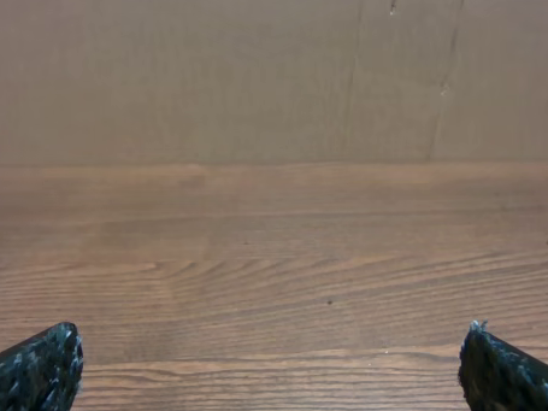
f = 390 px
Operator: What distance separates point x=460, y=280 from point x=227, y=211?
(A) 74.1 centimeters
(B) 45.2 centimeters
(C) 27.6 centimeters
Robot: (C) 27.6 centimeters
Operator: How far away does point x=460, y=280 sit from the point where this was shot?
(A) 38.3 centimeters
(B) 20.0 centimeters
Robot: (A) 38.3 centimeters
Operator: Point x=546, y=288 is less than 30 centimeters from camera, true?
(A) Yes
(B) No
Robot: (B) No
